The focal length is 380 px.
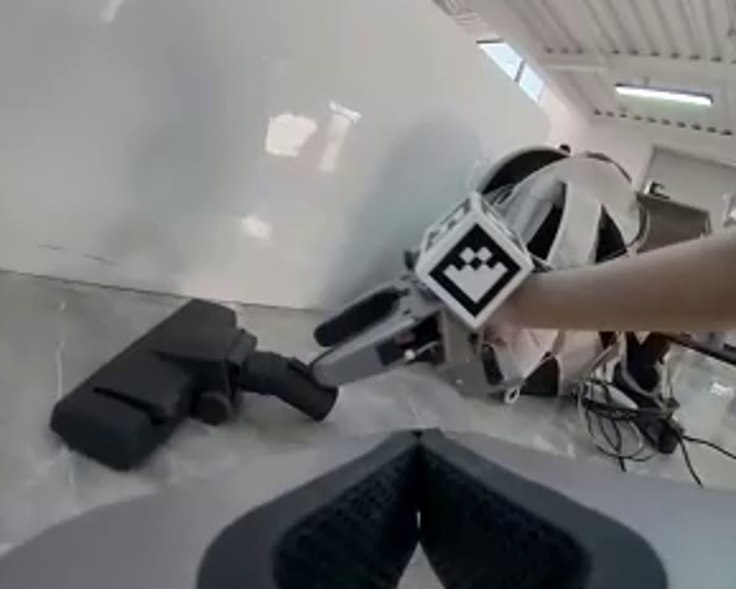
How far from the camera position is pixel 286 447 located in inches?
12.92

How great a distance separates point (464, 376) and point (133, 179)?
20.75 inches

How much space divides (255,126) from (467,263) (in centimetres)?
36.3

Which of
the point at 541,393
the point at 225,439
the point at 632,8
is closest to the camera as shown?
the point at 225,439

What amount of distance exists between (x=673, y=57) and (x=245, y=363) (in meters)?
5.038

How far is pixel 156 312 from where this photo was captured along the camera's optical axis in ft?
1.491

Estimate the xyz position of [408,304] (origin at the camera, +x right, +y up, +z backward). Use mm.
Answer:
(33, -9, -312)

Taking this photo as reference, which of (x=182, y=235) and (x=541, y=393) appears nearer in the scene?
(x=182, y=235)

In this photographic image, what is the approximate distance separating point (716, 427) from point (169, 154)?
4.126 ft

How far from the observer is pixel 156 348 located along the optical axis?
12.25 inches

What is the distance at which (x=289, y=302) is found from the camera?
62.7 centimetres

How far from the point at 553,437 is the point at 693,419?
0.588 metres

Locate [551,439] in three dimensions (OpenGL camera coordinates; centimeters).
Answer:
(24.7, -20.6, -48.5)

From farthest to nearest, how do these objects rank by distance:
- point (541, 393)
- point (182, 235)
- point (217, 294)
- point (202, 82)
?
1. point (541, 393)
2. point (217, 294)
3. point (182, 235)
4. point (202, 82)

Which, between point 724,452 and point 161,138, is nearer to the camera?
point 161,138

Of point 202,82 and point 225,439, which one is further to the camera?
point 202,82

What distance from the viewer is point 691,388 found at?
3.526 feet

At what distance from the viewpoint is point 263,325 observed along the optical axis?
54.4 cm

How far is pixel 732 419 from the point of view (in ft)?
2.736

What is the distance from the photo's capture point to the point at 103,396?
0.807 feet

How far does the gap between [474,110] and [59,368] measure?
75.2 centimetres

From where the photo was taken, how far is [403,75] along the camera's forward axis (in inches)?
22.08

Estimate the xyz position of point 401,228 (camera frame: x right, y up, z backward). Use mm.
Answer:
(60, 122, -700)
